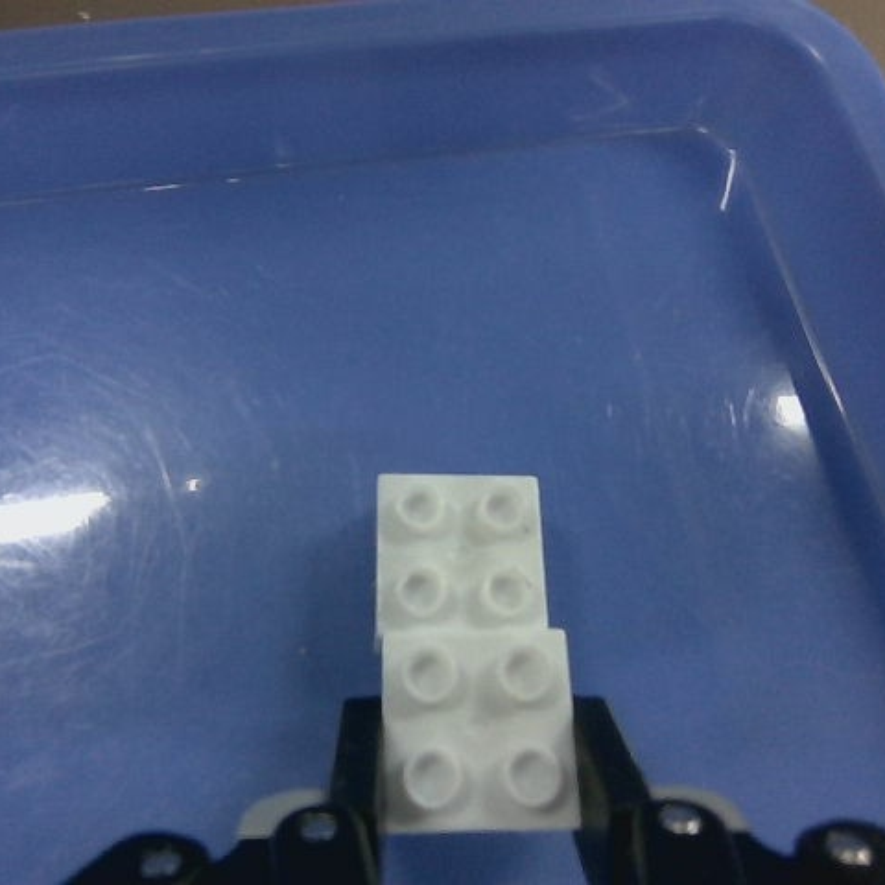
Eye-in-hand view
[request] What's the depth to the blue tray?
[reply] Around 0.208 m.
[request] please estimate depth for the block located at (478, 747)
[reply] Around 0.142 m.
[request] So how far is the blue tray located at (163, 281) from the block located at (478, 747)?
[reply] Around 0.132 m.
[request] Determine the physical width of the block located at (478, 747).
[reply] Around 0.031 m.
